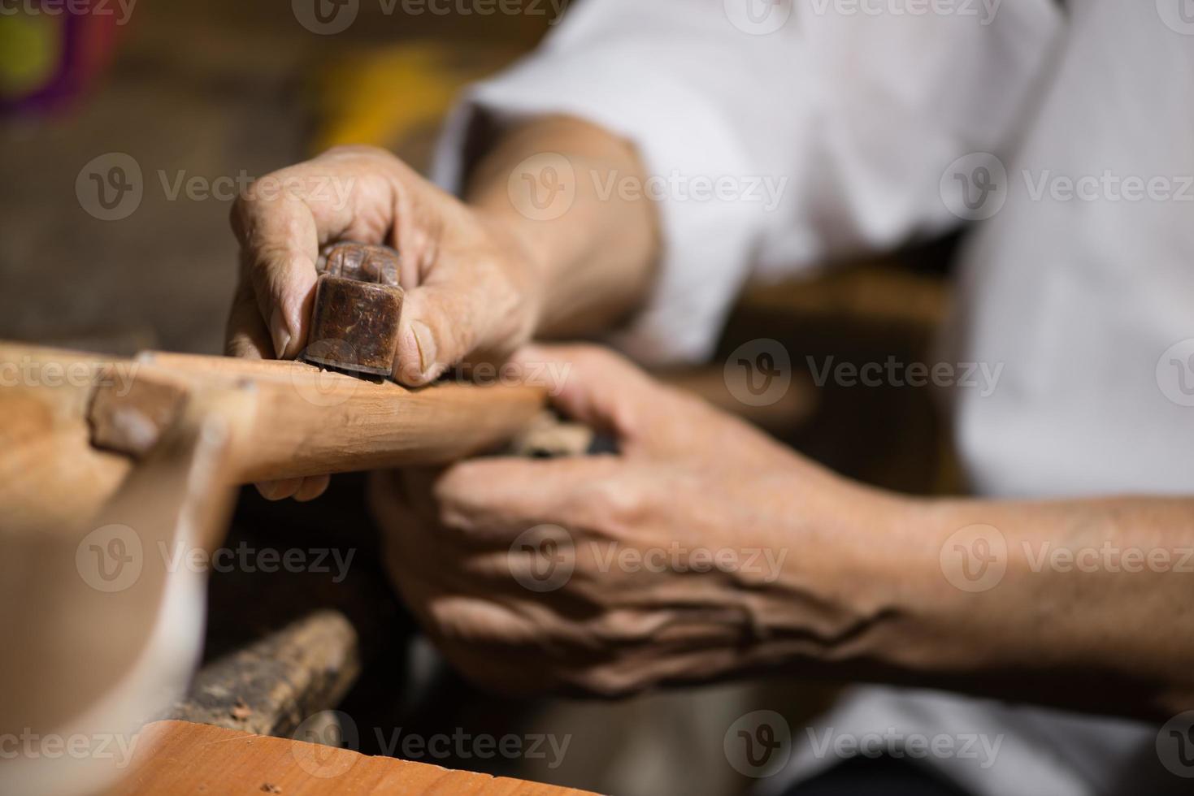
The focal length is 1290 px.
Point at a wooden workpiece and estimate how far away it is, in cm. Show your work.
Pixel: (308, 414)
Edge pixels: (93, 404), (527, 425)
Span in pixels = sqrt((527 - 93)^2 + (425 - 404)^2) = 435 px
Physical span: about 12.6 cm
Depth = focal length * physical span / span in pixels = 1290 * 12.6 / 435 = 37.4 cm
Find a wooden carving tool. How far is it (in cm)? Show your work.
Pixel: (356, 310)
Edge pixels: (350, 373), (363, 244)
Span in pixels = sqrt((363 - 350)^2 + (373 - 244)^2) = 130 px
Physical span: about 4.1 cm
Depth = focal length * physical span / span in pixels = 1290 * 4.1 / 130 = 40.7 cm
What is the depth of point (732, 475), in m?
0.559
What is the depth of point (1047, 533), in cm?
55.6
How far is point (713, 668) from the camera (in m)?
0.584
